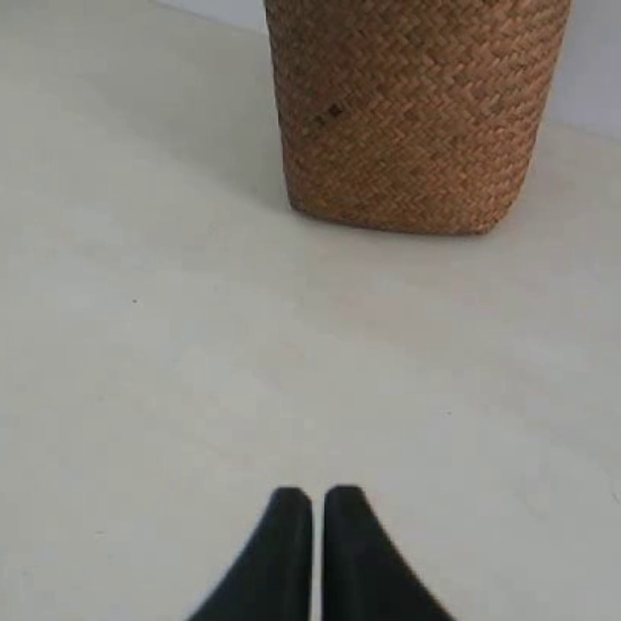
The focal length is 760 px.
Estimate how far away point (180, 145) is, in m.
0.703
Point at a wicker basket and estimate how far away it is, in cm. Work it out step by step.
Pixel: (412, 99)
Edges: (280, 116), (540, 116)
Span in the image = 540 − 280 = 260 px
True span ≈ 18.5 cm
Distance = focal length × true span / span in the image = 760 × 18.5 / 260 = 54.1 cm
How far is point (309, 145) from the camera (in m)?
0.551
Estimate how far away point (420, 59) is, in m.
0.472
